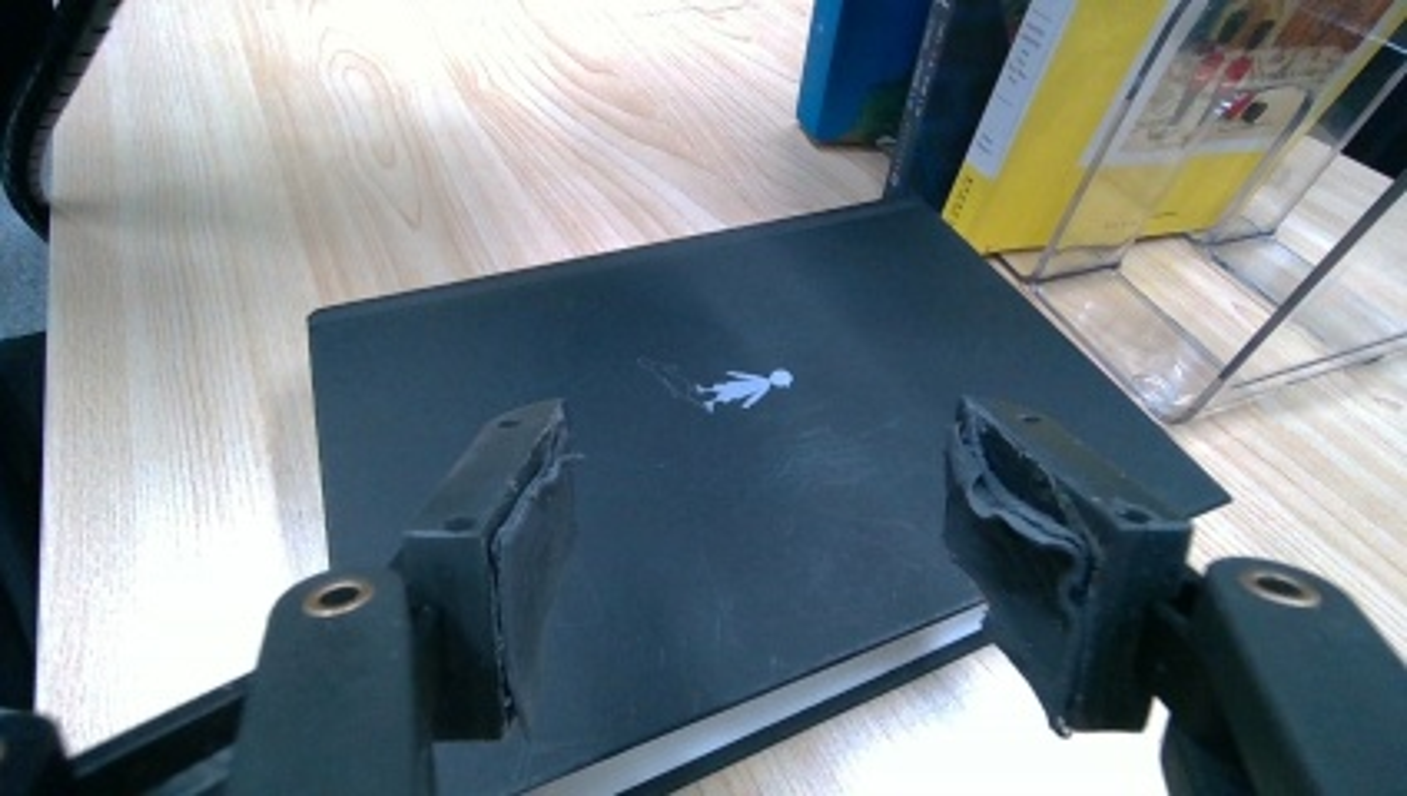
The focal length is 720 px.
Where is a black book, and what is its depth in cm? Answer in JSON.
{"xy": [758, 356], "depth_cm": 20.4}
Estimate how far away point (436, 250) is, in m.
0.283
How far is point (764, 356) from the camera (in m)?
0.204
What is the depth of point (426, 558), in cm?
6.8
